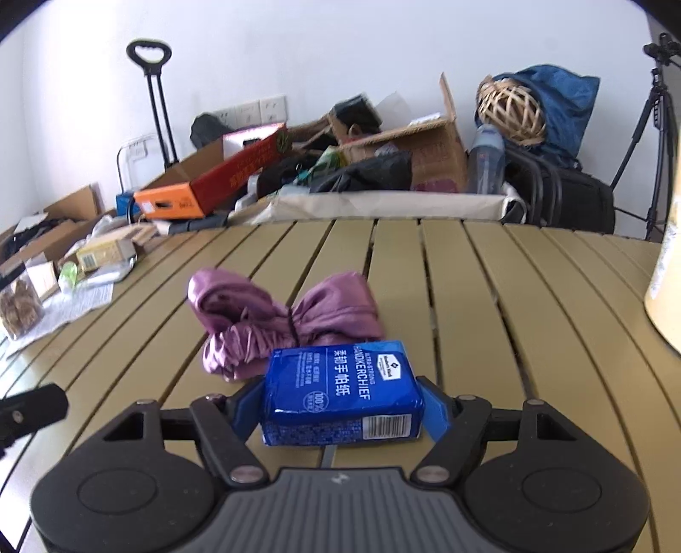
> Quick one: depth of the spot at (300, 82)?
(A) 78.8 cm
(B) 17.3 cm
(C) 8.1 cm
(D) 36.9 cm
A
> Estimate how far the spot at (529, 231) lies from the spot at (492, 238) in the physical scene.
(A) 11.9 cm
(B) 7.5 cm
B
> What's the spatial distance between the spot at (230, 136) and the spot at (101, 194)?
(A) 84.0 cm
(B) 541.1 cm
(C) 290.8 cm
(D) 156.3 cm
A
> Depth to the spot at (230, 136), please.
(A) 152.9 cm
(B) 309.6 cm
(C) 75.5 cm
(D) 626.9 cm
C
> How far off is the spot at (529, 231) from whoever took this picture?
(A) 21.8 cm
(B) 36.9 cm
B
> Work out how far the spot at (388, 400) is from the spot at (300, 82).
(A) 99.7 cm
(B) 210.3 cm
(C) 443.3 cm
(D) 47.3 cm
A
